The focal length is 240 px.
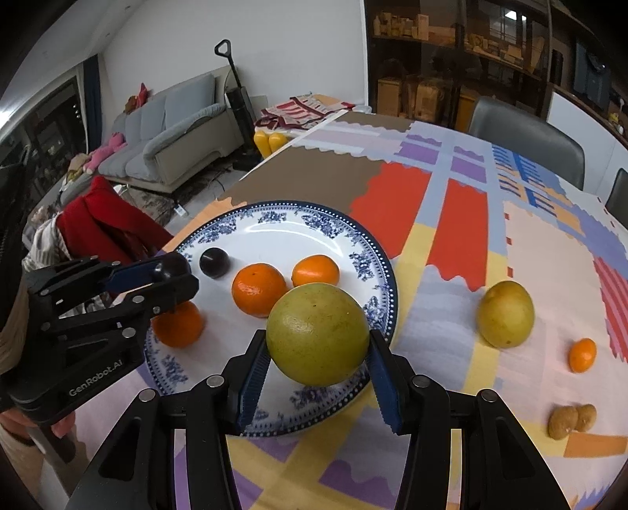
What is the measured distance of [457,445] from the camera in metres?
0.107

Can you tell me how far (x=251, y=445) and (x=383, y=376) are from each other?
0.364 ft

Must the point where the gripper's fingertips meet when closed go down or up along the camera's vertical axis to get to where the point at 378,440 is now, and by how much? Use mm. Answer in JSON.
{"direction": "down", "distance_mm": 70}

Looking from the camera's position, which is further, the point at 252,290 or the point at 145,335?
the point at 252,290

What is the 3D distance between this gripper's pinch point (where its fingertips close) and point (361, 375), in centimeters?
3.8

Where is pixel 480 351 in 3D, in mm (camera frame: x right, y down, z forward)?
(122, 61, 145)

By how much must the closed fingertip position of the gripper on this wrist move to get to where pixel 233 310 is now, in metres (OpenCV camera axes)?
(-0.068, -0.005, 0.054)

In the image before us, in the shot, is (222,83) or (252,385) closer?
(252,385)

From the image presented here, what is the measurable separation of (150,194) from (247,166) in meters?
1.045

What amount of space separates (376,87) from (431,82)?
283 mm

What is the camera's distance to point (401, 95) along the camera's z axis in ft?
3.012

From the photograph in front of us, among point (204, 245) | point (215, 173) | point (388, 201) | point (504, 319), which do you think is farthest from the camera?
point (215, 173)

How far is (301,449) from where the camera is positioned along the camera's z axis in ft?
0.397

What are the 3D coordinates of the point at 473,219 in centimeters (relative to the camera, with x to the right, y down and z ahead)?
(17.8, -5.8, 23.1)

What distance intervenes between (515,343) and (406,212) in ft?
0.561

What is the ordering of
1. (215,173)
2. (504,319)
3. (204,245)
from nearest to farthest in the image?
(504,319)
(204,245)
(215,173)

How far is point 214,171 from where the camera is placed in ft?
6.074

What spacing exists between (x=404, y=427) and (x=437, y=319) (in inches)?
5.04

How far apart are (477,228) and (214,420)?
0.913 ft

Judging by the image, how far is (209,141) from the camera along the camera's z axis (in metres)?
1.519

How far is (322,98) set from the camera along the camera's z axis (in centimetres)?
121.5

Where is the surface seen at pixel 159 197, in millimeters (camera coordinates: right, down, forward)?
(-1404, -643, 1739)

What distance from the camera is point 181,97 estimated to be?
148.0cm

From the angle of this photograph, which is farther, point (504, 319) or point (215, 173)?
point (215, 173)

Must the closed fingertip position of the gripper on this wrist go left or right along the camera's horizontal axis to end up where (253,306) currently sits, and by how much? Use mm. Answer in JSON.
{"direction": "left", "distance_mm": 45}

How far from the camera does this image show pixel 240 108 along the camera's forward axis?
4.572 ft

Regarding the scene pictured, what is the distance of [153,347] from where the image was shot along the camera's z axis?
15.6 centimetres
